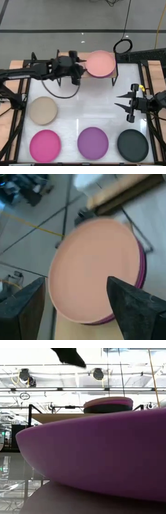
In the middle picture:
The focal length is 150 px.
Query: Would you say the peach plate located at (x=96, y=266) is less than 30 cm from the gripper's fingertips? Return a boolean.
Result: true
